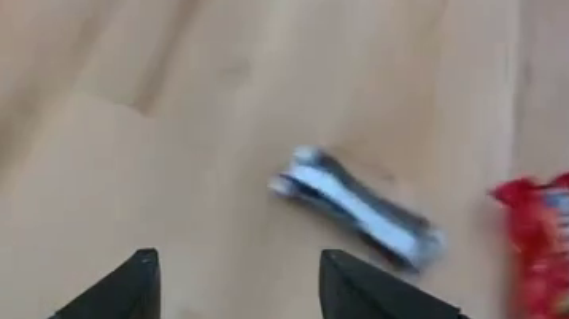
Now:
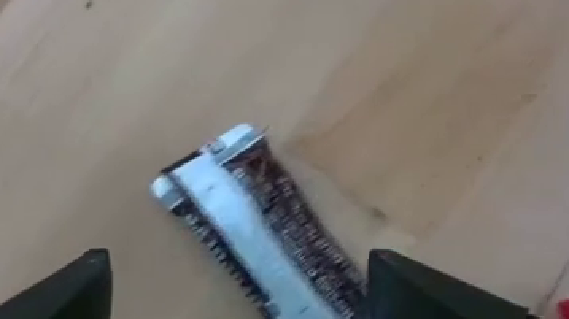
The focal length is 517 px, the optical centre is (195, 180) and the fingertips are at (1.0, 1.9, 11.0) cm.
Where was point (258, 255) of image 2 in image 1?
[351, 203]
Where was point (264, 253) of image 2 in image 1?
[353, 201]
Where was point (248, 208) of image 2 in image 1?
[339, 184]
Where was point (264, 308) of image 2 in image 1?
[361, 228]
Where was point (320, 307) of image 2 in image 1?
[384, 221]
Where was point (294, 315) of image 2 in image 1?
[376, 227]
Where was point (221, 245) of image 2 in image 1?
[333, 205]
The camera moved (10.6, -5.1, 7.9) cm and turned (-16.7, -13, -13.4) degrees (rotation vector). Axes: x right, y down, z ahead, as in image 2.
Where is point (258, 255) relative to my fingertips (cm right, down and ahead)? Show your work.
In image 1: (351, 203)
Lens distortion: small
Corrected for the turn = (351, 203) rotated by (16.7, 13, 13.4) degrees = (503, 101)
Disparity in x = 503 - 258 = 245 px
Pixels from centre = 503 - 195 = 308 px
Depth = (focal length * move right - pixels from centre * move ahead) / disparity = (517 * 10.6 - 308 * 7.9) / 245 = (5480.2 - 2433.2) / 245 = 3047 / 245 = 12.4 cm
Right of the camera = (x - centre x) * depth / focal length = (258 - 195) * 12.4 / 517 = 1.5 cm
Down from the camera = (y - centre y) * depth / focal length = (255 - 180) * 12.4 / 517 = 1.8 cm
From the fingertips = (right, down, depth) - fingertips = (1.5, 1.8, 12.4) - (1.0, 1.9, 11.0) = (0.5, -0.1, 1.4) cm
Is that point where the fingertips would close? maybe
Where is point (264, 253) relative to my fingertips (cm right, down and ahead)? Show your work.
In image 1: (353, 201)
Lens distortion: small
Corrected for the turn = (353, 201) rotated by (16.7, 13, 13.4) degrees = (506, 99)
Disparity in x = 506 - 264 = 242 px
Pixels from centre = 506 - 195 = 311 px
Depth = (focal length * move right - pixels from centre * move ahead) / disparity = (517 * 10.6 - 311 * 7.9) / 242 = (5480.2 - 2456.9) / 242 = 3023.3 / 242 = 12.5 cm
Right of the camera = (x - centre x) * depth / focal length = (264 - 195) * 12.5 / 517 = 1.7 cm
Down from the camera = (y - centre y) * depth / focal length = (253 - 180) * 12.5 / 517 = 1.8 cm
From the fingertips = (right, down, depth) - fingertips = (1.7, 1.8, 12.5) - (1.0, 1.9, 11.0) = (0.7, -0.1, 1.5) cm
Is that point where the fingertips would close? no
